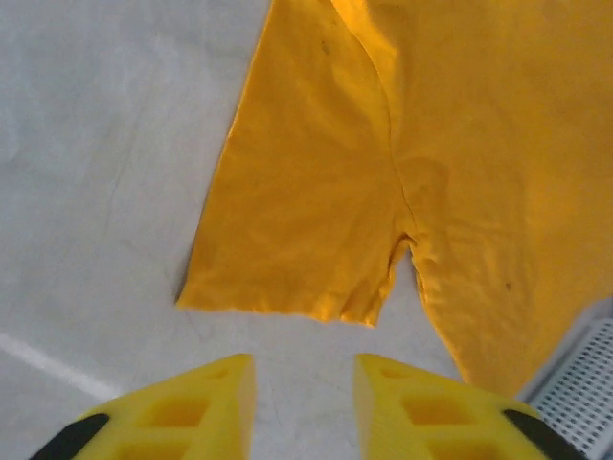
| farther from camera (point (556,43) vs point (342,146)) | Point (556,43) |
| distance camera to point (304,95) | 20.5cm |
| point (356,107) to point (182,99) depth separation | 4.5cm |
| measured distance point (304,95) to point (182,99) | 6.4cm |
